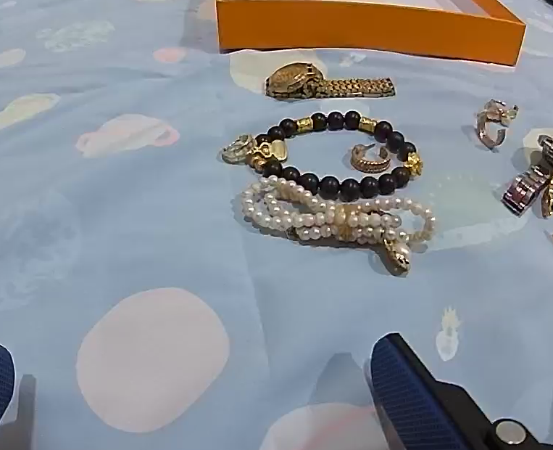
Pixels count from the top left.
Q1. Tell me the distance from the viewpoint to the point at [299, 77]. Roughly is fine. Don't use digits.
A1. twenty-two centimetres

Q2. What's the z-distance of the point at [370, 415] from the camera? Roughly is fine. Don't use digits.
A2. twelve centimetres

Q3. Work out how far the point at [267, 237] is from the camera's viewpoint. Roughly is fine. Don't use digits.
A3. sixteen centimetres

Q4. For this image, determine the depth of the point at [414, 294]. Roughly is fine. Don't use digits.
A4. fifteen centimetres

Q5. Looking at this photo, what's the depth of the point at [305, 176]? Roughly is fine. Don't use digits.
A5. seventeen centimetres

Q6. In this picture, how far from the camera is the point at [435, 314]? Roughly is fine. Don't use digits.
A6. fourteen centimetres

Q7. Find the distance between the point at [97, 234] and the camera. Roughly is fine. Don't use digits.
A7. sixteen centimetres

